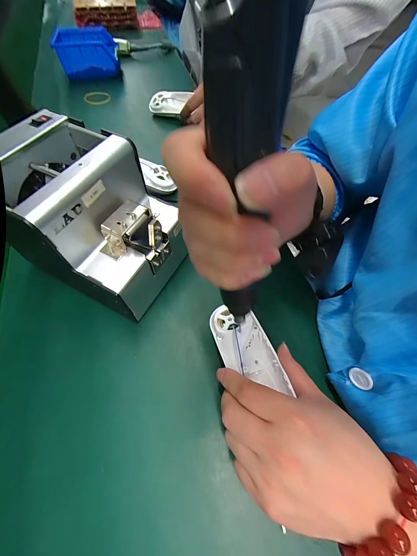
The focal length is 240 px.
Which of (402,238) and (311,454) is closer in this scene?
(311,454)

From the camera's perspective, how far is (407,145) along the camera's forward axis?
17.2 cm

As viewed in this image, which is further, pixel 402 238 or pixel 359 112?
pixel 359 112

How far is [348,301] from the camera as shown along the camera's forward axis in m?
0.290

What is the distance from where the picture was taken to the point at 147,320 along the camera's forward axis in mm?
291

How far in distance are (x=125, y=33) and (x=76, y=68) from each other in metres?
0.384

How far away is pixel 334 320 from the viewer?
0.287m

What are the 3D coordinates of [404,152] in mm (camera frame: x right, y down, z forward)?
(143, -91, 175)

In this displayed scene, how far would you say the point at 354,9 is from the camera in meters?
0.368

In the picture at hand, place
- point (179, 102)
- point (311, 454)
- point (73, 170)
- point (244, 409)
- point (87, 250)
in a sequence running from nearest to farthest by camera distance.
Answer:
1. point (311, 454)
2. point (244, 409)
3. point (73, 170)
4. point (87, 250)
5. point (179, 102)

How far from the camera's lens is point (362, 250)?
0.940ft

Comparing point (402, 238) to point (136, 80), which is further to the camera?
point (136, 80)

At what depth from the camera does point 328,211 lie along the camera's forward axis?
0.282 meters

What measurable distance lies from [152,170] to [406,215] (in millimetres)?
333

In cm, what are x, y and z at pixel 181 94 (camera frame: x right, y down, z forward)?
(-5.6, -38.0, 49.8)

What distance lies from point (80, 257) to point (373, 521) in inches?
12.06

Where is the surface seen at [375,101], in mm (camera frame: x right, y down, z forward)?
(160, -169, 230)

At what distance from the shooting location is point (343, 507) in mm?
155

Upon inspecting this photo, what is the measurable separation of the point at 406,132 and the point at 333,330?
0.198 metres

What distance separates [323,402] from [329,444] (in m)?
0.031

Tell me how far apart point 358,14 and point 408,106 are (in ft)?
1.149

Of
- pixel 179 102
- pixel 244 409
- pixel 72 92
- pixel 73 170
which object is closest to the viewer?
pixel 244 409

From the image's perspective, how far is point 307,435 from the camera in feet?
0.536
